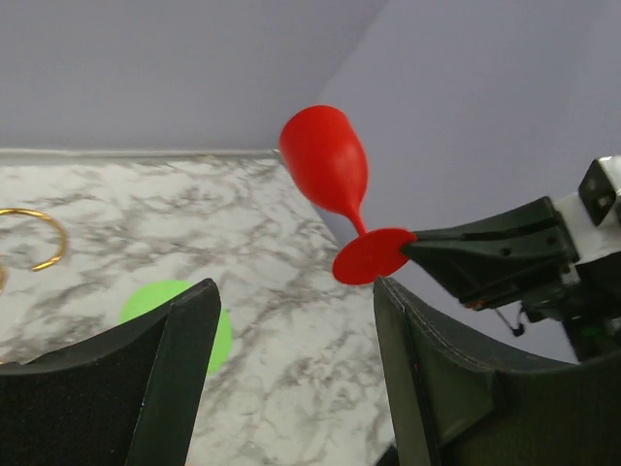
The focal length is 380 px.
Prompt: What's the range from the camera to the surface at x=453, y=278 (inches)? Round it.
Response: approximately 13 inches

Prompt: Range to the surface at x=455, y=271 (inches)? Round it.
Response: approximately 13 inches

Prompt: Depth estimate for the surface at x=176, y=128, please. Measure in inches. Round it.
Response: approximately 31 inches

